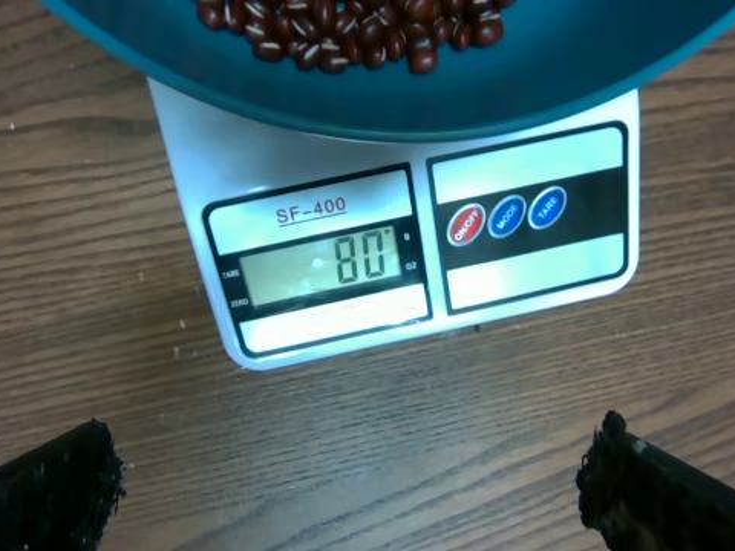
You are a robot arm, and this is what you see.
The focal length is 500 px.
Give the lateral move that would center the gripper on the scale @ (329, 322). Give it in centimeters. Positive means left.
1.1

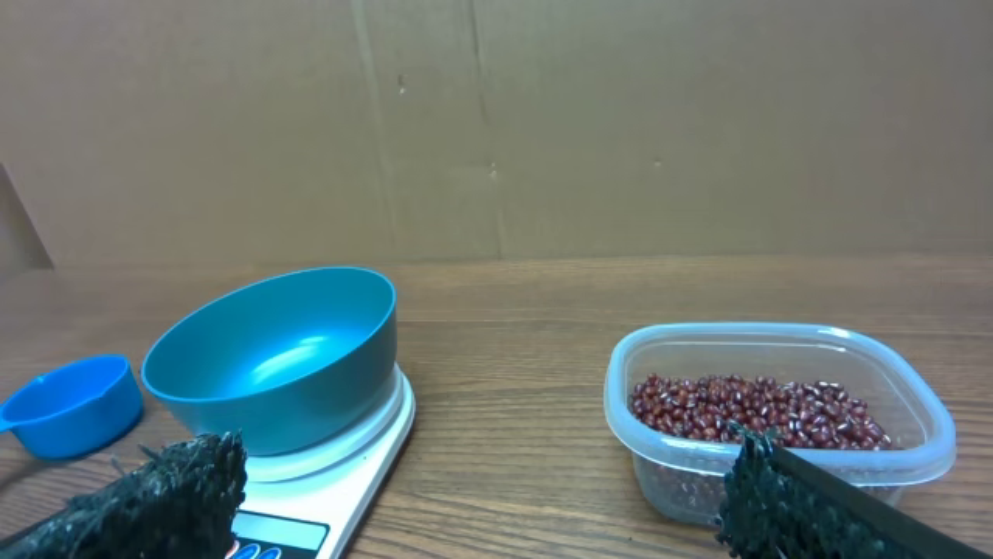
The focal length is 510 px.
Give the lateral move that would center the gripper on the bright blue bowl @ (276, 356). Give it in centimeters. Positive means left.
17.9

